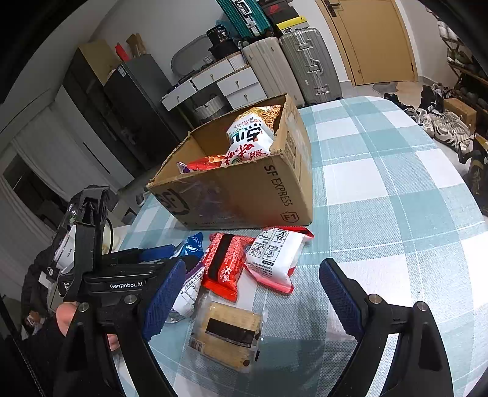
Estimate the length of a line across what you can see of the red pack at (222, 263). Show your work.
Actual size ≈ 4.8 cm
Endpoints: (203, 257), (242, 269)
Apparent size = √((242 - 203)² + (269 - 257)²) = 41 px
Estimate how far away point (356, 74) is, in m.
1.601
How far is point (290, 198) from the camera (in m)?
0.189
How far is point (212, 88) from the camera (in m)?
1.800
